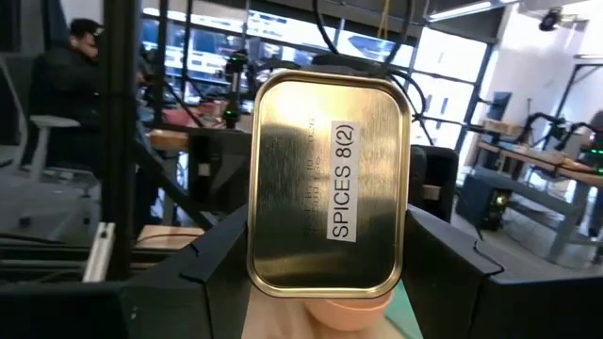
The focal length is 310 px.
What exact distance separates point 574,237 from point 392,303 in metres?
3.334

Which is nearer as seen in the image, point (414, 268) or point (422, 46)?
point (414, 268)

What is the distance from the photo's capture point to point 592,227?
112.27 inches

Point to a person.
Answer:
(76, 75)

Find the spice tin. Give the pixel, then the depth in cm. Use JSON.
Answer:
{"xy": [329, 184], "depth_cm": 8.9}

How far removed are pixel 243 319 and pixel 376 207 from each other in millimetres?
49

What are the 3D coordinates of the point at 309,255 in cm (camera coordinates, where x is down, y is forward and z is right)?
(2.6, 8.9, 0.3)

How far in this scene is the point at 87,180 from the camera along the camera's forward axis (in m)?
2.327

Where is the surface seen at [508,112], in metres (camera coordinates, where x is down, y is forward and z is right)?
(-0.706, 3.955, 2.707)

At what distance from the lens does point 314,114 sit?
8.9cm

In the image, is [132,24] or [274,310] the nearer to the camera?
[132,24]

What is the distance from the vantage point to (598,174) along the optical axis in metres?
2.600

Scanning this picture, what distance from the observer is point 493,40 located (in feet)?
13.215

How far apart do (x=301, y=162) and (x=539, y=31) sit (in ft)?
16.517

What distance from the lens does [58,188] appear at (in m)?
2.177

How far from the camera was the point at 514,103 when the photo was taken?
3.921 metres

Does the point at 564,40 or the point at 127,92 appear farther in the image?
the point at 564,40

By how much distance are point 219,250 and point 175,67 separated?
321.3 centimetres

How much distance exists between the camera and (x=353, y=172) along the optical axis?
89 mm
